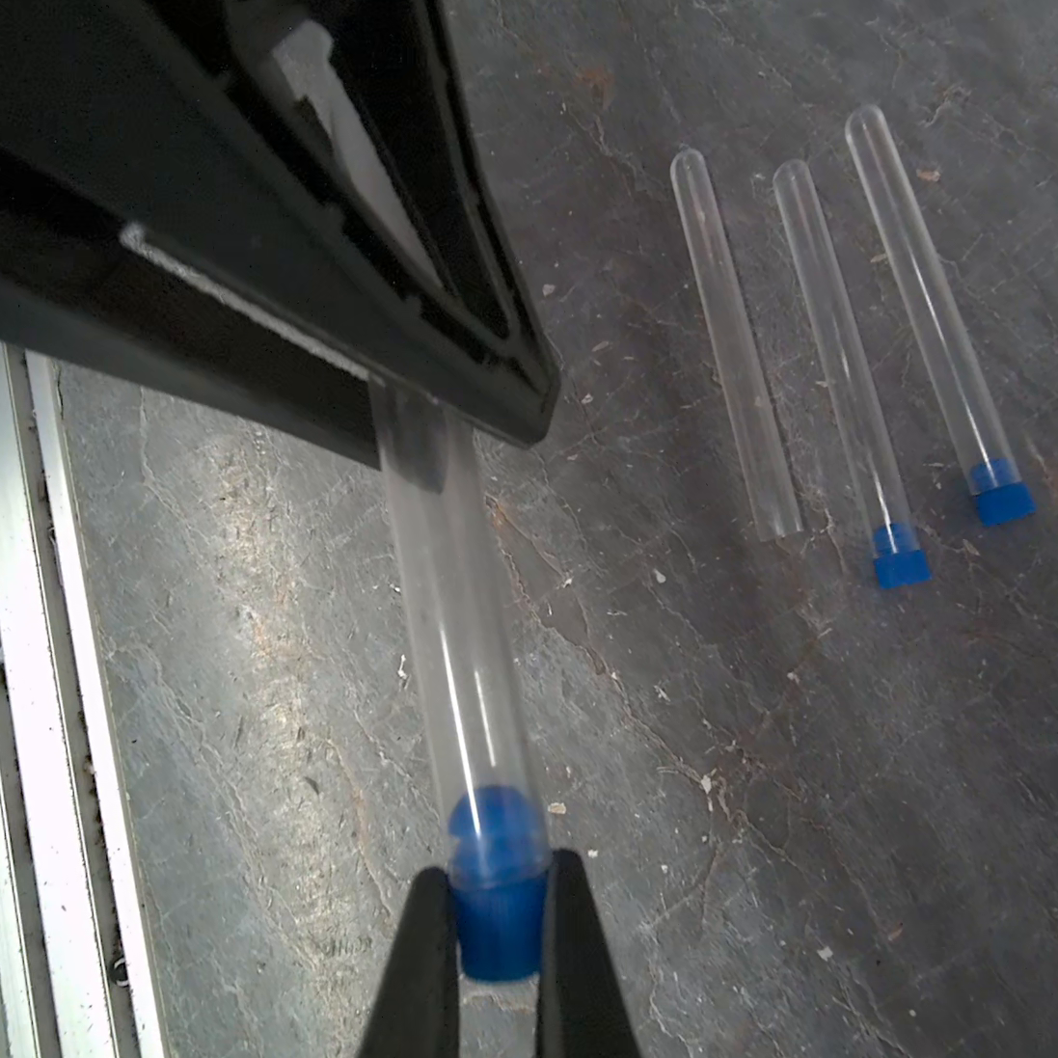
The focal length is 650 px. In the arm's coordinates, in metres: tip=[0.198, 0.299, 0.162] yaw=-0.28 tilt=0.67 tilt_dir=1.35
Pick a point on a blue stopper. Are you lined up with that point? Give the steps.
Blue stopper: pixel (499, 928)
Where the gripper would land if it went straight down: (483, 917)
Error right in the image ≈ 0.002 m
Error up in the image ≈ 0.003 m
Image right, in the arm's axes = (cos(yaw), sin(yaw)) = (cos(-0.28), sin(-0.28)) = (0.961, -0.276)
Image up, in the arm's axes = (-sin(yaw), cos(yaw)) = (0.276, 0.961)
Move = error right * image right + error up * image up = 0.002 * (0.961, -0.276) + 0.003 * (0.276, 0.961) = (0.003, 0.002) m
New position = tip + move = (0.198, 0.299) + (0.003, 0.002) = (0.201, 0.301) m
Distance to move = sqrt(0.003^2 + 0.002^2) = 0.004 m
Lined up (within 0.02 m)? 0.004 < 0.02, so yes
